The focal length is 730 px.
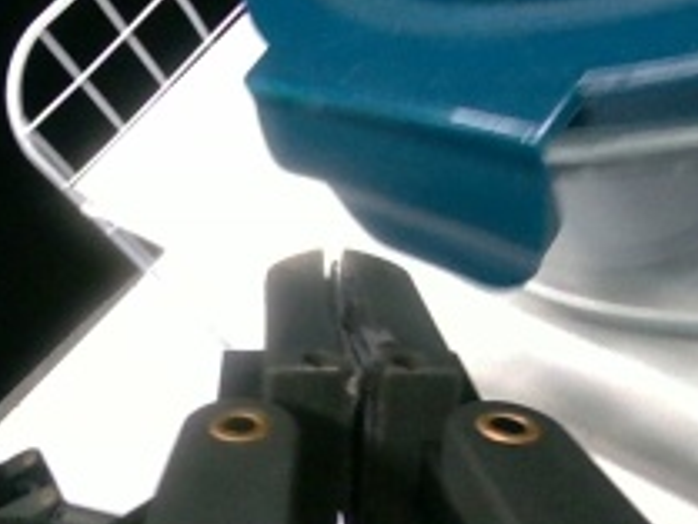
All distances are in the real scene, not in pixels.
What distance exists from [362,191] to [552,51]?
31 millimetres

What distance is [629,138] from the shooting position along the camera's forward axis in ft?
0.252

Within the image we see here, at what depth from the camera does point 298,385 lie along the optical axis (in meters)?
0.078

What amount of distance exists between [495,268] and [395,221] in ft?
0.046

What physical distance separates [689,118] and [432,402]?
3.7 centimetres

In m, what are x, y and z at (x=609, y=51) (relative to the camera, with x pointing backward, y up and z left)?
(-0.077, 0.021, -0.026)

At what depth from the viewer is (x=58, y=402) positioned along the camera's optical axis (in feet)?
1.645

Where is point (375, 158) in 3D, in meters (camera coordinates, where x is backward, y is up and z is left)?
(-0.095, 0.013, -0.003)

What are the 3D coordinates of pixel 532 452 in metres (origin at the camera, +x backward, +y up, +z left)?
(-0.070, -0.018, -0.017)

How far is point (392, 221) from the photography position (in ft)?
0.318

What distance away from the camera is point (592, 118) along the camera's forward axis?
7.7 cm

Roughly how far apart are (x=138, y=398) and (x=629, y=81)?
44.5cm

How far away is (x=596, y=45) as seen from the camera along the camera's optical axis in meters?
0.078

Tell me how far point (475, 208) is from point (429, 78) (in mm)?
16

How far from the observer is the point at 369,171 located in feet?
0.320

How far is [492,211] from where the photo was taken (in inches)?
3.39

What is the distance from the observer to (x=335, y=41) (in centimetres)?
10.2
